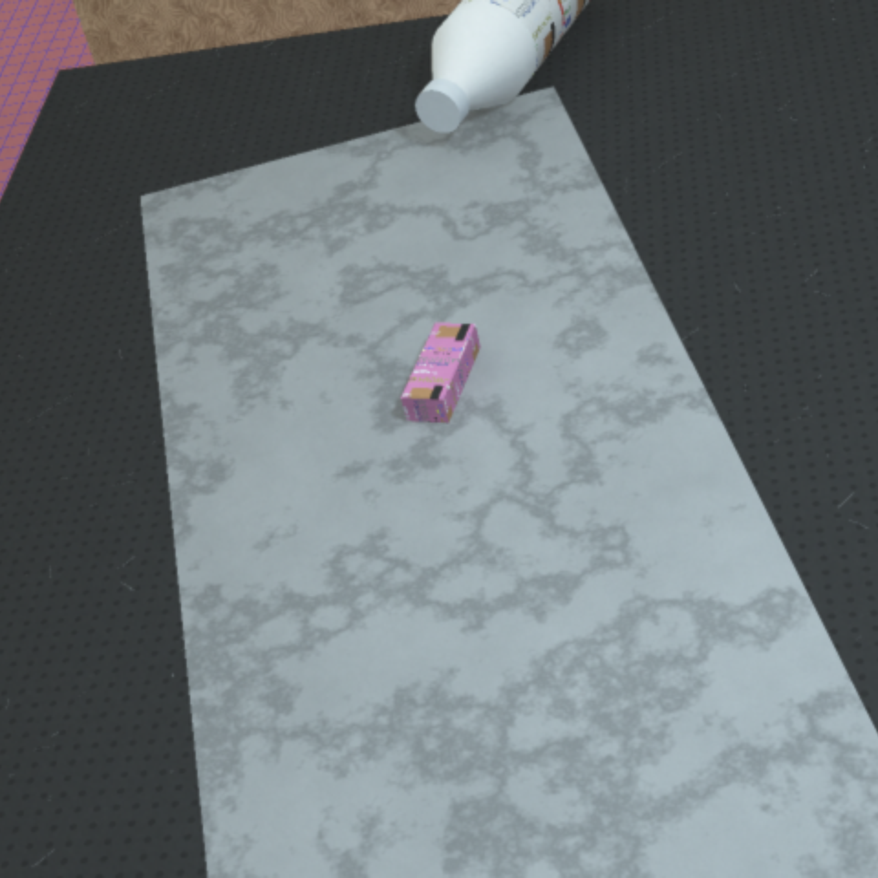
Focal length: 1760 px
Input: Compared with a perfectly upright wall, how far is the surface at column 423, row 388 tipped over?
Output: 88 deg
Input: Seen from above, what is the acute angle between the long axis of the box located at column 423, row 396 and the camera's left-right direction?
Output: 73 deg
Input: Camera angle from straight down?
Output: 50 deg
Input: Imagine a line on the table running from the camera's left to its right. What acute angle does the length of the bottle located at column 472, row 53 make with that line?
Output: 64 deg
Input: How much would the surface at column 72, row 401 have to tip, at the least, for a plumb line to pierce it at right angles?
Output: 0 deg
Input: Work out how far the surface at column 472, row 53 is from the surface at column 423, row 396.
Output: 283 mm
